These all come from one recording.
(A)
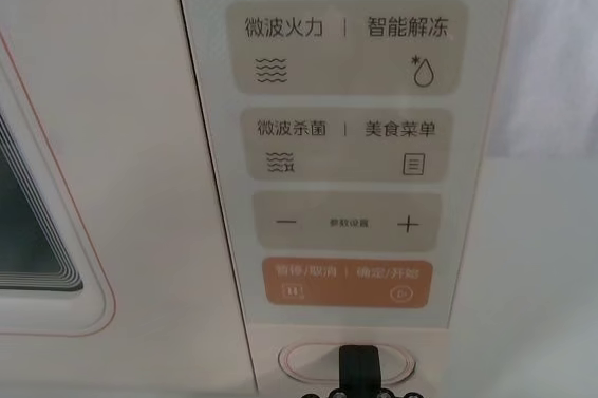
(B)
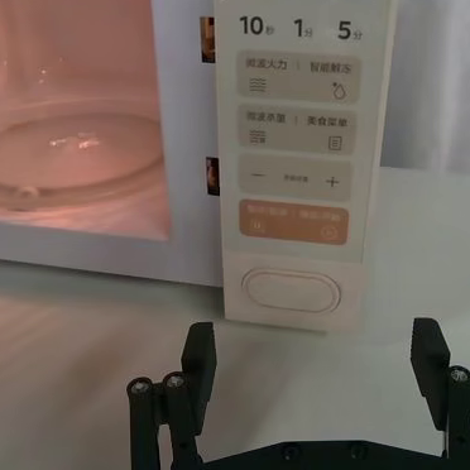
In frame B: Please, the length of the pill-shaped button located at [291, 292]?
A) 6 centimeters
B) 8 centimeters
A)
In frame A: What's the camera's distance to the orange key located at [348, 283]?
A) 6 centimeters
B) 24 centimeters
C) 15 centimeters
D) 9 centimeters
C)
